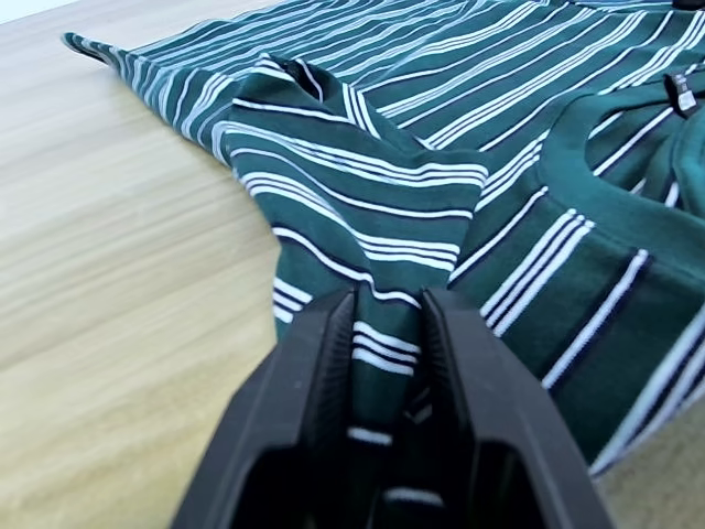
Which sits further from the lens, the surface at (28, 338) or the surface at (100, 483)?
the surface at (28, 338)
How far from the camera would you say the surface at (44, 475) is?
roughly 9.4 cm
How far does the camera sit from the surface at (492, 130)?
roughly 14.0 cm
Straight-line distance, the surface at (492, 130) to the surface at (44, 475)?
roughly 19.4 cm
I want the one farther from the camera, the surface at (230, 358) or the surface at (83, 149).
the surface at (83, 149)
Can you tell how far the surface at (393, 41) is from the camera?
roughly 21.5 cm
